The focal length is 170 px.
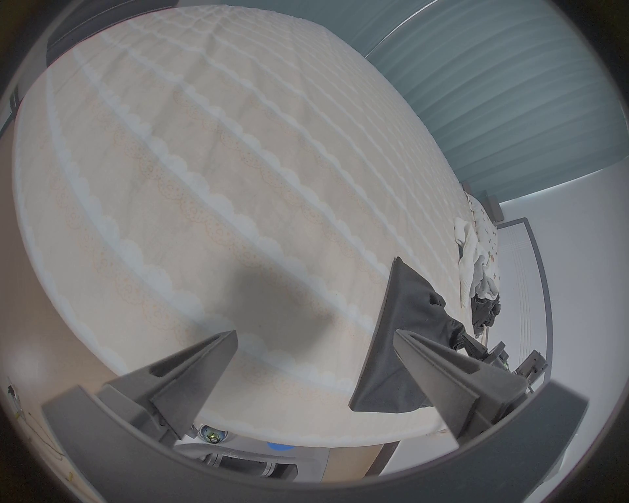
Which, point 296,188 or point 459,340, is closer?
point 296,188

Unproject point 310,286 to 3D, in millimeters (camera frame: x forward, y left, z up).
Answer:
(160, 3, -33)

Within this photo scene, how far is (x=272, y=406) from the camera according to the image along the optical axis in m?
0.113

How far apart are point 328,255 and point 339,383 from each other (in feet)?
0.455

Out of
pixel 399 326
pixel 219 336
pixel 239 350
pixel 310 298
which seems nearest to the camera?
pixel 219 336

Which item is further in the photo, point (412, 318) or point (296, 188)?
point (412, 318)

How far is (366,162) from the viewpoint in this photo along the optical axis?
263mm

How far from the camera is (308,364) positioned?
14.0 cm

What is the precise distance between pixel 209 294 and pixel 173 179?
9.9 cm

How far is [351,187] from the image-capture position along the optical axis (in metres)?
0.225

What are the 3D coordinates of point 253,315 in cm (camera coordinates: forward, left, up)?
(12.6, 4.8, -5.0)

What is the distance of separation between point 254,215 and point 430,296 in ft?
0.943

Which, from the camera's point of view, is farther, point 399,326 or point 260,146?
point 399,326

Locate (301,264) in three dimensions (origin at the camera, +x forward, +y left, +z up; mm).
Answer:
(160, 11, -12)

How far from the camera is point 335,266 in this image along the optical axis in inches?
7.17

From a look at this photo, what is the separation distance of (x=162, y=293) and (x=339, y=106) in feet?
1.272

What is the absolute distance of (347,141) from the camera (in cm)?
24.7

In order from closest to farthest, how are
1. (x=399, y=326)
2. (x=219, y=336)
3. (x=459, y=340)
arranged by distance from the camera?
1. (x=219, y=336)
2. (x=399, y=326)
3. (x=459, y=340)

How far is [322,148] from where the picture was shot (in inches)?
8.32

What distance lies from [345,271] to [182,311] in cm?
15.8

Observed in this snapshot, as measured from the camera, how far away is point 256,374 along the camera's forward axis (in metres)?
0.114

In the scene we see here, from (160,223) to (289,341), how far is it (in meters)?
0.141

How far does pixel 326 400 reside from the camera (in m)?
0.139
